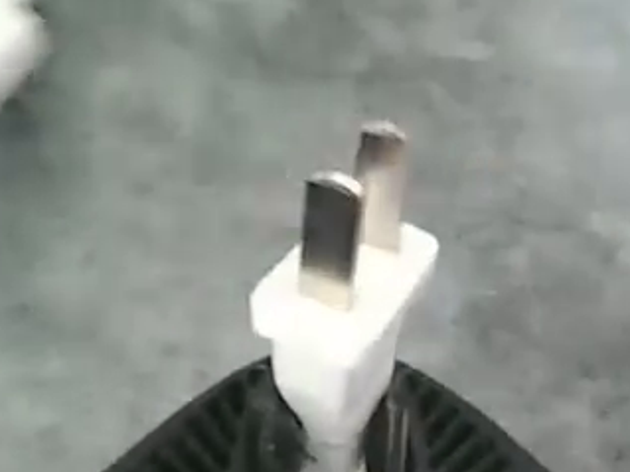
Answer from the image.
Query: At what distance from the camera does the white two-prong plug at 344,287 appear?
Result: ~0.09m
Query: Work out how far point 496,236 is from the camera's viewpoint.
Result: ~0.20m
Query: Find the distance between point 2,409 and the camera.
Result: ~0.20m
Query: is point 257,342 more distant from the lens than point 492,451
(Y/N)
Result: Y
